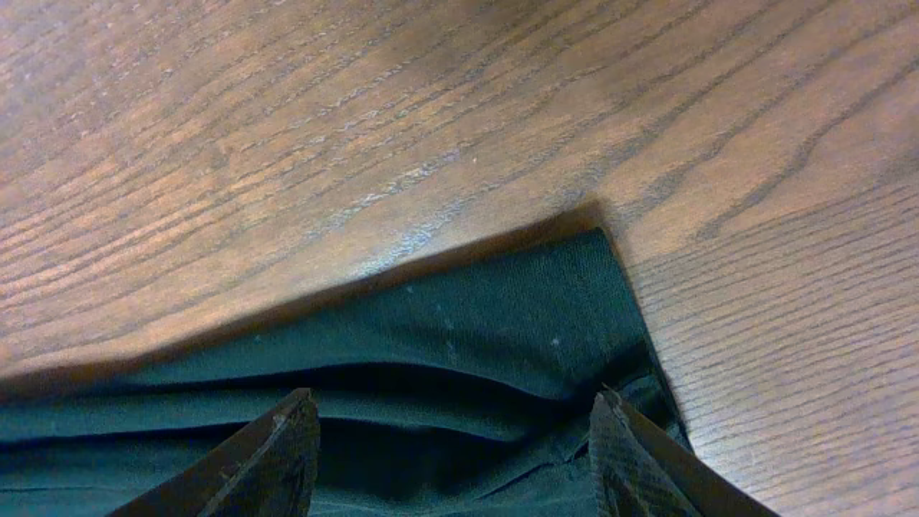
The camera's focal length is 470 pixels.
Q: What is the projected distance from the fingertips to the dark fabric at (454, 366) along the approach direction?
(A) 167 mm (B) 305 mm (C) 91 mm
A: C
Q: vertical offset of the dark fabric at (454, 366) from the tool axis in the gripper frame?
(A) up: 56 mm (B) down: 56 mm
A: B
